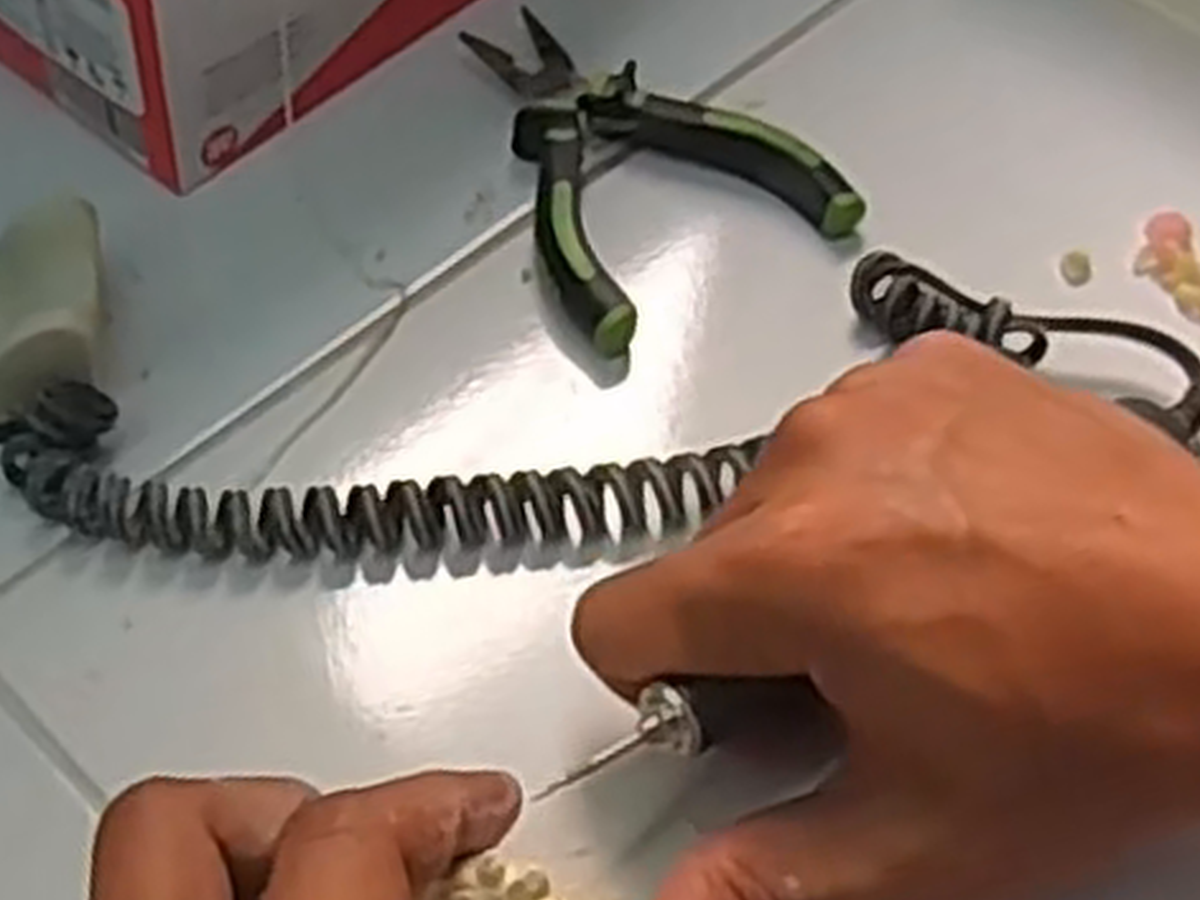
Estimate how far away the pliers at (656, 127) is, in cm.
44.0
